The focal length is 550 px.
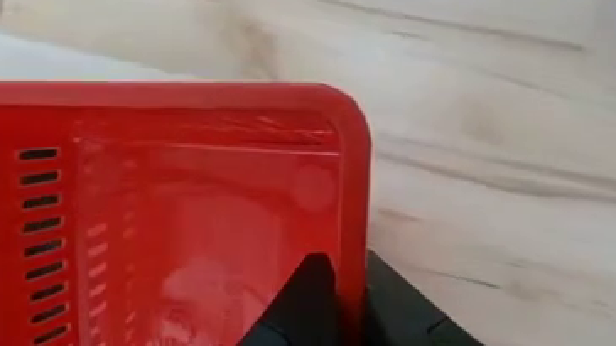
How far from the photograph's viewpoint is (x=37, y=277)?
0.157 metres

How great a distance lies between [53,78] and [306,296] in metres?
0.298

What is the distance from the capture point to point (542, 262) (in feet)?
0.843

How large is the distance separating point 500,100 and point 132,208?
0.183 meters

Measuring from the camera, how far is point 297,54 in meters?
0.292

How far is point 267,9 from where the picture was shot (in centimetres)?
29.8

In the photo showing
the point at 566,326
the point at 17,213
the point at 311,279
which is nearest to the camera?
the point at 311,279

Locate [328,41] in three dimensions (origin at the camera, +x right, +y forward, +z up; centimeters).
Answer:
(1.0, 28.9, 6.9)

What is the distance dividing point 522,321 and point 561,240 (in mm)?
41

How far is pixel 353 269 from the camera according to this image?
86mm

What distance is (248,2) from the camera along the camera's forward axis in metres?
0.301

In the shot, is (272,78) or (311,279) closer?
(311,279)

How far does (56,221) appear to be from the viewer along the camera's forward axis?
162 mm

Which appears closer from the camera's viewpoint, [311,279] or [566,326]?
[311,279]

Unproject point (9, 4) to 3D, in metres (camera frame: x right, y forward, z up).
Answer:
(-0.192, 0.338, 0.108)

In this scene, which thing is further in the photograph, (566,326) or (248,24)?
(248,24)

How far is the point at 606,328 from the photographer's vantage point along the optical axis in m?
0.249

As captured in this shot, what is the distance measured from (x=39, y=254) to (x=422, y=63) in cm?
19.8

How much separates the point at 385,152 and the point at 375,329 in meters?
0.208

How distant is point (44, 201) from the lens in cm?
15.8

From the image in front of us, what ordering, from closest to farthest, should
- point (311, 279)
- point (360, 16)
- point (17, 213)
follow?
point (311, 279) → point (17, 213) → point (360, 16)

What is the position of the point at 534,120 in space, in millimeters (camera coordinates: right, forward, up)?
(105, 263, 24)

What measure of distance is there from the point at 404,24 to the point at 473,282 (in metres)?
0.132
